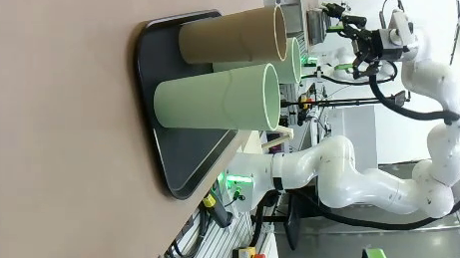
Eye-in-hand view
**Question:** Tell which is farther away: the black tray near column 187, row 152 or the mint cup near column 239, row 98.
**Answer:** The black tray

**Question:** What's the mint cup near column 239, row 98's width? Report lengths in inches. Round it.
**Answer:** Around 3in

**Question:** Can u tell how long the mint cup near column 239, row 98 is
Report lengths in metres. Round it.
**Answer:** Around 0.17m

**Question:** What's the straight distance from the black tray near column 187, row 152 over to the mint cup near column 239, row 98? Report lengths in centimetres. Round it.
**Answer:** Around 22cm

